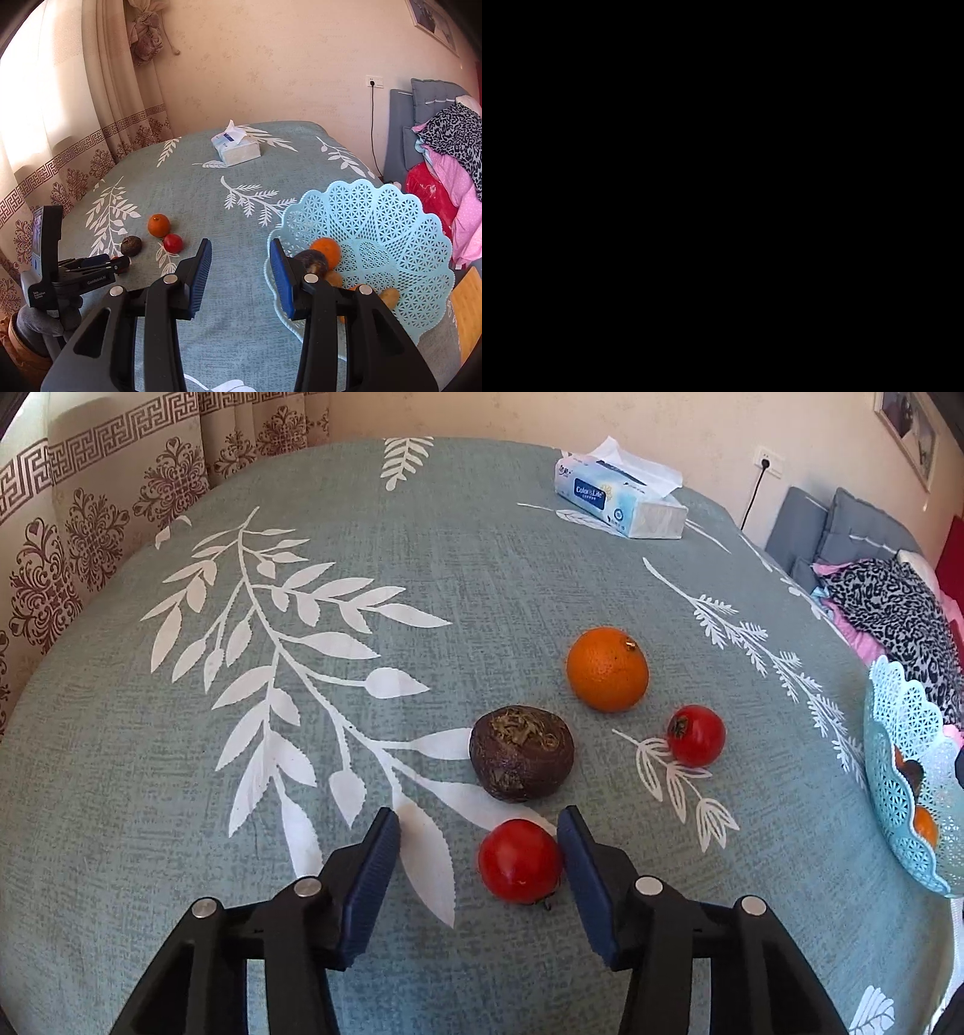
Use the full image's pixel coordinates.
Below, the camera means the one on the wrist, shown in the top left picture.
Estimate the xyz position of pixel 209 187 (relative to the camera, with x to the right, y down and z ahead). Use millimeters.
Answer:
(-60, -21, 377)

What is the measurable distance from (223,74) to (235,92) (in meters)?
0.139

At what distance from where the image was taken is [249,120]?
3.823ft

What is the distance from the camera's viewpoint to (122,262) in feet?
0.737

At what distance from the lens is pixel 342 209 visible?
0.223 m

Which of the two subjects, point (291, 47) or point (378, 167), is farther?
point (378, 167)

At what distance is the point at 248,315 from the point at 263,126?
0.551 meters

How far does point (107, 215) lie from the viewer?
14.52 inches

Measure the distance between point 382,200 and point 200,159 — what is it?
1.459 ft

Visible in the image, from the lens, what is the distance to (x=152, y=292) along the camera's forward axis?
0.067 meters

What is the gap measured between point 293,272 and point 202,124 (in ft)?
4.141

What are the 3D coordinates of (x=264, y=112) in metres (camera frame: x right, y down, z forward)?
(0.171, -0.566, 1.129)

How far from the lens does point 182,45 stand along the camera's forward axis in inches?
33.95

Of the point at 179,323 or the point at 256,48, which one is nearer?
the point at 179,323

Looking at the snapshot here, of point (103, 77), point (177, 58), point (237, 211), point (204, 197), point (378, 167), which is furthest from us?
point (378, 167)

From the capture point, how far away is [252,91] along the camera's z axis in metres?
1.052

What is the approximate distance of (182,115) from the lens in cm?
115.2

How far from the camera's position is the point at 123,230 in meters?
0.312

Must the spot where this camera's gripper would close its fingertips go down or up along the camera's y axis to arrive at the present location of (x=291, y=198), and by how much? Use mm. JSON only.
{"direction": "up", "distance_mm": 35}

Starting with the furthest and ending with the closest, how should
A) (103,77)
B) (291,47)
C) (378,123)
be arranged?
(378,123)
(291,47)
(103,77)

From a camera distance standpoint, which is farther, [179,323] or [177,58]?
[177,58]

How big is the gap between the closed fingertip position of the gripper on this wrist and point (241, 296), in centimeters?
9.3

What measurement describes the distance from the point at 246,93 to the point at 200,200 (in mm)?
996

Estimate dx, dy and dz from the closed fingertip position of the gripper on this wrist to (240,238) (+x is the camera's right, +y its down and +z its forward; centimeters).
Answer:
(0.1, 2.1, 12.9)

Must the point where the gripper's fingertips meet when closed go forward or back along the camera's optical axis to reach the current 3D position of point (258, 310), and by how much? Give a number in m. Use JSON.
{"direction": "forward", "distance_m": 0.039}

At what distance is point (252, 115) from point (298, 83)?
1.263 feet

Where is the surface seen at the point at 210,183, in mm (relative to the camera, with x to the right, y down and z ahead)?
(-61, -30, 387)
